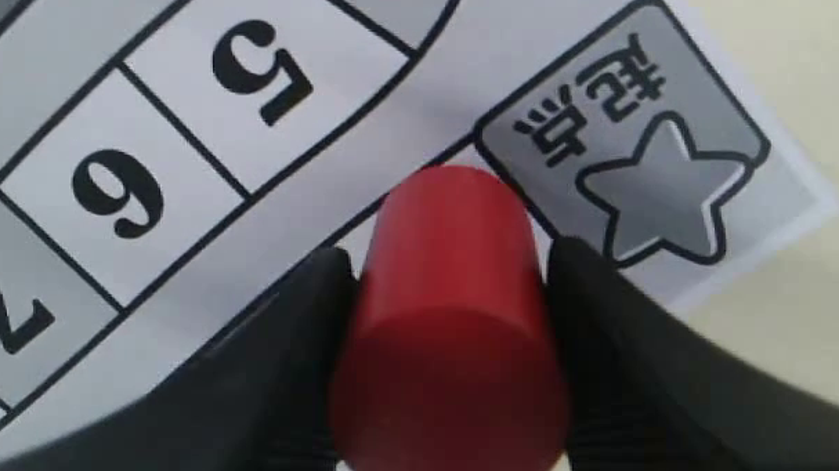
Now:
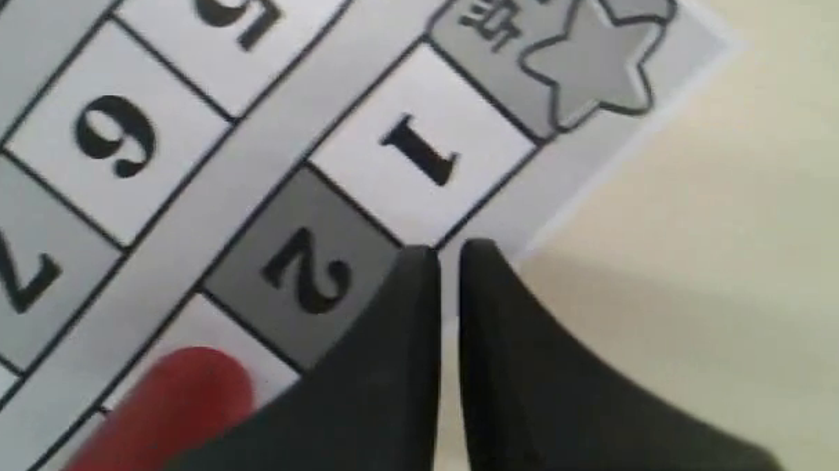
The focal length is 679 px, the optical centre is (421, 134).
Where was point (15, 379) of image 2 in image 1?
[5, 413]
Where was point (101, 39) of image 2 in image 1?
[107, 87]
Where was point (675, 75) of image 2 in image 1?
[754, 224]
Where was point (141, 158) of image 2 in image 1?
[145, 221]
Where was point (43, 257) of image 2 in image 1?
[35, 303]
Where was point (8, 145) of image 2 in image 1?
[2, 186]
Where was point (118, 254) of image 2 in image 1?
[115, 313]
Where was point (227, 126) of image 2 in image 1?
[241, 201]
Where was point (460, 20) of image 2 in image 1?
[516, 125]
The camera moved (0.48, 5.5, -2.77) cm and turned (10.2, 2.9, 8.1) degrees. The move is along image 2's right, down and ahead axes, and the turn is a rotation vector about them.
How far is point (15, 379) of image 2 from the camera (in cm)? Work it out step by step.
Match in image 1: (5, 413)
Lens distortion: small
With the camera's turn undone = (5, 413) rotated by (-10.2, -2.9, -8.1) degrees = (-33, 650)
Disparity in y = 650 - 379 = 271 px
Pixels from centre = 650 - 134 = 516 px
Depth = (focal length · move down - pixels from centre · move ahead) / disparity = (679 · 5.5 - 516 · (-2.77)) / 271 = (3734.5 - (-1429.32)) / 271 = 5163.82 / 271 = 19.1 cm
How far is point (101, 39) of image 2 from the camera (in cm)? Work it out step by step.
Match in image 1: (107, 87)
Lens distortion: small
With the camera's turn undone = (107, 87) rotated by (-10.2, -2.9, -8.1) degrees = (66, 257)
Disparity in y = 257 - 39 = 218 px
Pixels from centre = 257 - 134 = 123 px
Depth = (focal length · move down - pixels from centre · move ahead) / disparity = (679 · 5.5 - 123 · (-2.77)) / 218 = (3734.5 - (-340.71)) / 218 = 4075.21 / 218 = 18.7 cm
